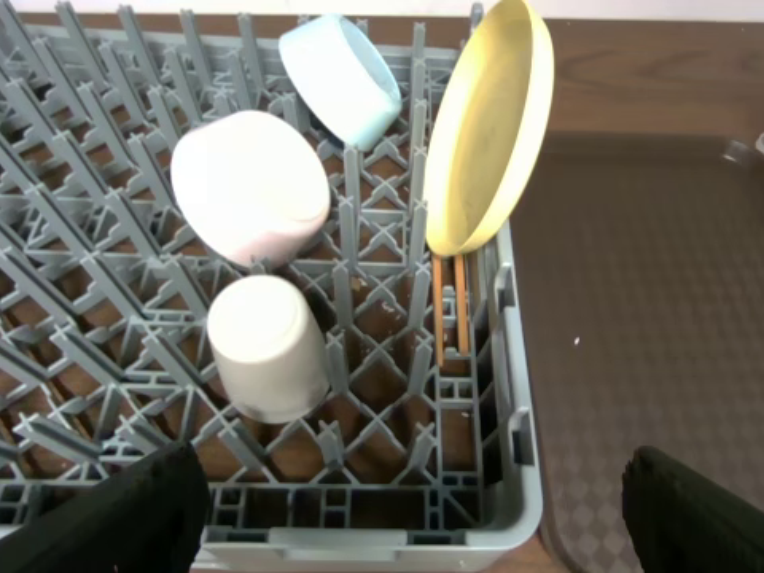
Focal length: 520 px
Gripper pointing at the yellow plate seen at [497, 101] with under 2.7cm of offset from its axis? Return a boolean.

False

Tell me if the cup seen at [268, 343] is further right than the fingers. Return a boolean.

False

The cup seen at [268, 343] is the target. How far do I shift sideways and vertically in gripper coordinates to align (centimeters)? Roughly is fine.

Left by 8cm / down by 8cm.

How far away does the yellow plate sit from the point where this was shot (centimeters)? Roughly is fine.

40cm.

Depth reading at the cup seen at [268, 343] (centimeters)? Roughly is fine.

29cm.

